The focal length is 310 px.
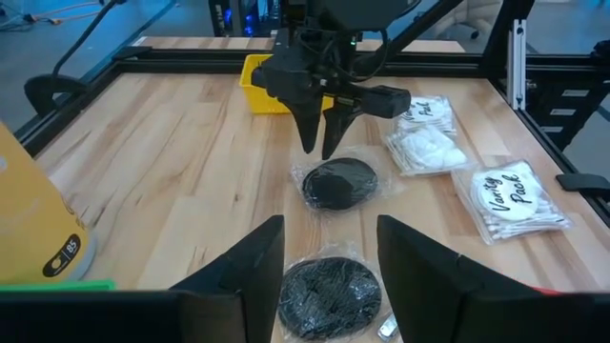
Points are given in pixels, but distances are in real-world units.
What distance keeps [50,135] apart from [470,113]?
65.4cm

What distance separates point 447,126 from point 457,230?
0.564 feet

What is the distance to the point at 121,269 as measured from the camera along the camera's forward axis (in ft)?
1.00

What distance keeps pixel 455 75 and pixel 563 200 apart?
31.4cm

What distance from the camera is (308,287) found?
283 mm

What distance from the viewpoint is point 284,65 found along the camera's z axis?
277 mm

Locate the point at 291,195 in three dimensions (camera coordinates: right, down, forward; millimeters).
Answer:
(-19, 26, 375)

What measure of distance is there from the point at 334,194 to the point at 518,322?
0.32 meters

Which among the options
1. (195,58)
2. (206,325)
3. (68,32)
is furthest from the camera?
(68,32)

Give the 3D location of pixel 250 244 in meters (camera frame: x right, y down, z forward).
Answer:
(-0.014, 0.018, 0.078)

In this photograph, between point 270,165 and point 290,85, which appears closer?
point 290,85

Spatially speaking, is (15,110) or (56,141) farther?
(15,110)

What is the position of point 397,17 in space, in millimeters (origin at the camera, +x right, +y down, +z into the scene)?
(70, -120, 235)

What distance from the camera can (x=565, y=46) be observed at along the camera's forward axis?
253.1 centimetres

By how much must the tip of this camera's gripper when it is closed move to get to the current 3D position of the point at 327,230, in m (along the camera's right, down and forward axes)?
(0.012, 0.042, 0.229)

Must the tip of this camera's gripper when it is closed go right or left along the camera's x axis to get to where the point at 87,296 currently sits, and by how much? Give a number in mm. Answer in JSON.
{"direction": "left", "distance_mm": 34}

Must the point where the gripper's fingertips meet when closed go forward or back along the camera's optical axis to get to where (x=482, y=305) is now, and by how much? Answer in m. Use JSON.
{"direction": "back", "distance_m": 0.056}

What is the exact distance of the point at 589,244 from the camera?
0.32 m

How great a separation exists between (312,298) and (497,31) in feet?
1.82

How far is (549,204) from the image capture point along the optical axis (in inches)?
13.23

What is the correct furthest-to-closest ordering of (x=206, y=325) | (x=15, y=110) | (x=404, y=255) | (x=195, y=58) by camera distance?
(x=15, y=110)
(x=195, y=58)
(x=404, y=255)
(x=206, y=325)

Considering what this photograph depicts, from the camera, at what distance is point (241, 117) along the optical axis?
498mm

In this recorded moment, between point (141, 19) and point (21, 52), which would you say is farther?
point (141, 19)

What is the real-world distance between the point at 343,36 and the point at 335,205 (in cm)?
18.1

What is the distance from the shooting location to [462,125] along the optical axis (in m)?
0.48

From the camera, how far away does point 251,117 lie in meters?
0.50

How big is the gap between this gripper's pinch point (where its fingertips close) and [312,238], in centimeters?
22.7
